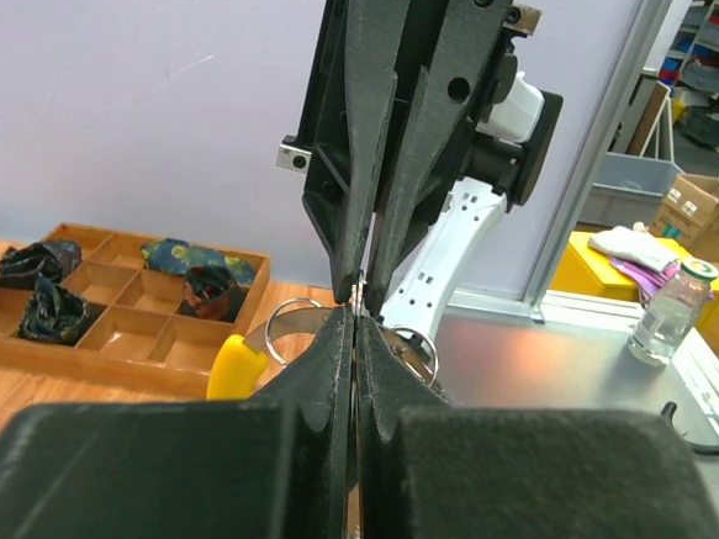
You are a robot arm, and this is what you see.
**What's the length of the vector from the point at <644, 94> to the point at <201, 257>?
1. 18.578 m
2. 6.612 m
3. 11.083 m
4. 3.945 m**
4.

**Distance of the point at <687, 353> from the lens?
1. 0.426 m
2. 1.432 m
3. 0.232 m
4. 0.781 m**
4.

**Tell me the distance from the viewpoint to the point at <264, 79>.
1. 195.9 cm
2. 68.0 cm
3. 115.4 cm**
2.

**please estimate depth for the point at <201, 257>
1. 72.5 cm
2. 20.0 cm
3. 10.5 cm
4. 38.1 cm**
1.

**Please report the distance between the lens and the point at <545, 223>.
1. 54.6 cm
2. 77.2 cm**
2.

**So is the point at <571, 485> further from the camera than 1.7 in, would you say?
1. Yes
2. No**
2.

